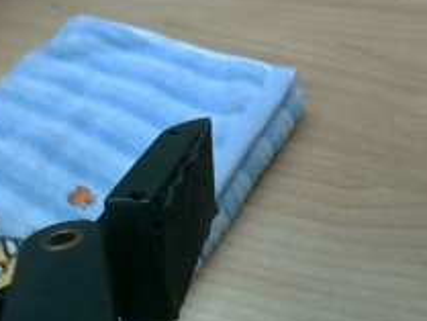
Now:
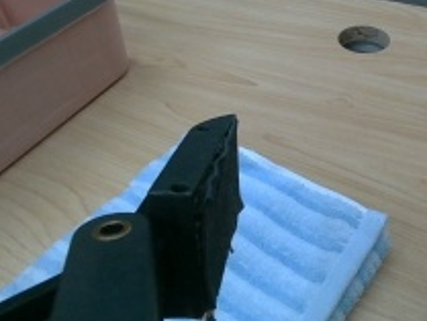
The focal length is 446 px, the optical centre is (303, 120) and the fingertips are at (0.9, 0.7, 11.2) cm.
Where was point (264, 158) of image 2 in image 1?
[157, 34]
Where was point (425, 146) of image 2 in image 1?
[347, 12]
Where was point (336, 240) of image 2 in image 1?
[238, 101]
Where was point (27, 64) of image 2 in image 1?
out of view
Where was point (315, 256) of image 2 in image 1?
[215, 122]
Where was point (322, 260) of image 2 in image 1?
[222, 125]
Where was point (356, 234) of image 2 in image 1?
[261, 92]
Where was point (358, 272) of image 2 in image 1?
[264, 130]
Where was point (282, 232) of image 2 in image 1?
[179, 105]
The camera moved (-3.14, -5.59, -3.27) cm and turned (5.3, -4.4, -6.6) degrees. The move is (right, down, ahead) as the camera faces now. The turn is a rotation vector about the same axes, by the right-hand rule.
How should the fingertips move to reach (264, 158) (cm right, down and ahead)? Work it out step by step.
Same point in image 1: (157, 34)
Lens distortion: small
Without the rotation = (157, 34) rotated by (-5.3, 4.4, 6.6) degrees = (204, 64)
Parallax in y = 64 - 158 = -94 px
Pixels from centre = 64 - 120 = -56 px
Depth = (focal length * move down - pixels from centre * move ahead) / parallax = (446 * (-5.59) - (-56) * (-3.27)) / (-94) = (-2493.14 - 183.12) / (-94) = -2676.26 / (-94) = 28.5 cm
Right of the camera = (x - centre x) * depth / focal length = (264 - 303) * 28.5 / 446 = -2.5 cm
Down from the camera = (y - centre y) * depth / focal length = (158 - 120) * 28.5 / 446 = 2.4 cm
From the fingertips = (right, down, depth) - fingertips = (-2.5, 2.4, 28.5) - (0.9, 0.7, 11.2) = (-3.4, 1.7, 17.3) cm
Is that point where the fingertips would close? no
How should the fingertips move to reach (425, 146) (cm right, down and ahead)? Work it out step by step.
Same point in image 1: (347, 12)
Lens distortion: small
Without the rotation = (347, 12) rotated by (-5.3, 4.4, 6.6) degrees = (391, 61)
Parallax in y = 61 - 146 = -85 px
Pixels from centre = 61 - 120 = -59 px
Depth = (focal length * move down - pixels from centre * move ahead) / parallax = (446 * (-5.59) - (-59) * (-3.27)) / (-85) = (-2493.14 - 192.93) / (-85) = -2686.07 / (-85) = 31.6 cm
Right of the camera = (x - centre x) * depth / focal length = (425 - 303) * 31.6 / 446 = 8.6 cm
Down from the camera = (y - centre y) * depth / focal length = (146 - 120) * 31.6 / 446 = 1.8 cm
From the fingertips = (right, down, depth) - fingertips = (8.6, 1.8, 31.6) - (0.9, 0.7, 11.2) = (7.7, 1.1, 20.4) cm
Is that point where the fingertips would close? no
